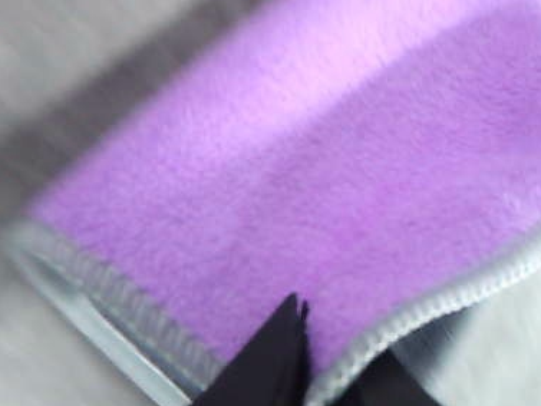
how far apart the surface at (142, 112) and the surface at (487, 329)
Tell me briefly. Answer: About 17.3cm apart.
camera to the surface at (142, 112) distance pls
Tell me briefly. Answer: About 16.5cm.
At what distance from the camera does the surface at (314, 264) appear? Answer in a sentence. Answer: It's roughly 15.4cm from the lens.
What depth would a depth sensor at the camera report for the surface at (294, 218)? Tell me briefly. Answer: About 16.2cm.
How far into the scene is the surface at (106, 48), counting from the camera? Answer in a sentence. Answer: Its depth is about 15.8cm.
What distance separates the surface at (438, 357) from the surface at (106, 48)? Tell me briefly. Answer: Approximately 16.6cm.
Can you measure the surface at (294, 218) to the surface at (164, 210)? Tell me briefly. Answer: Roughly 3.2cm.
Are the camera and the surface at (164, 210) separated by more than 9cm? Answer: yes
